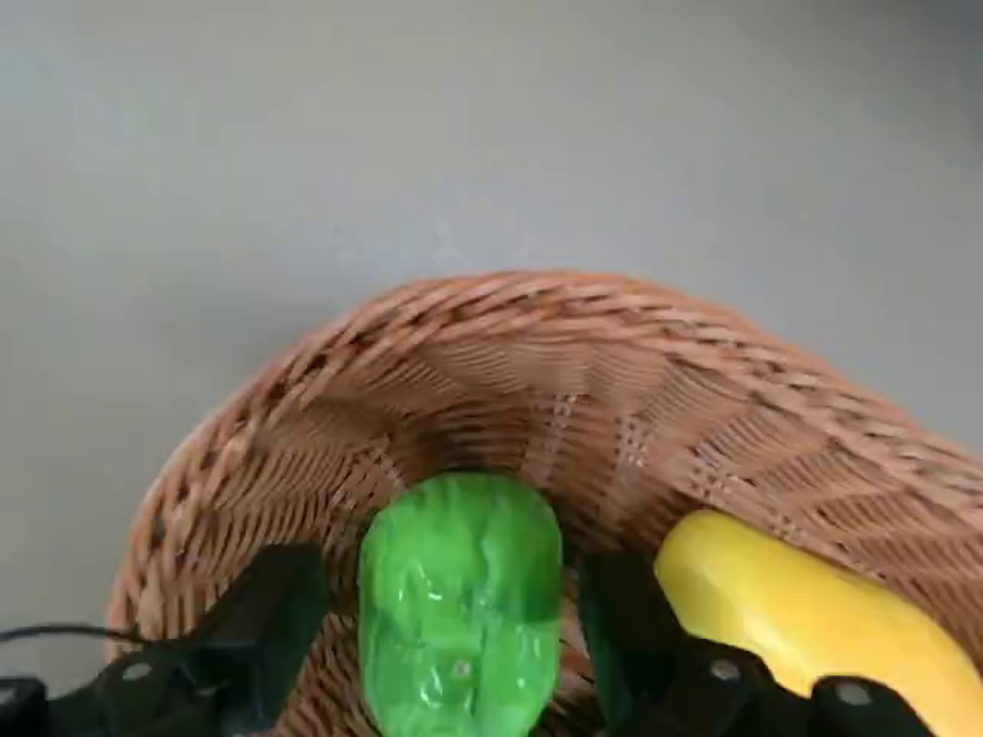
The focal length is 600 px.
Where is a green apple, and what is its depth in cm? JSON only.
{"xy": [461, 591], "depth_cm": 15.5}
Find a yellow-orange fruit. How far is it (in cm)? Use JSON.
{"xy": [797, 607], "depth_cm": 17.1}
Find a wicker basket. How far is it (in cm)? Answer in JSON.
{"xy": [509, 369], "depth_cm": 19.2}
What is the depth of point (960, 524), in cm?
16.7
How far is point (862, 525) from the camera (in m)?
0.197
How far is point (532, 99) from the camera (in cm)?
22.0
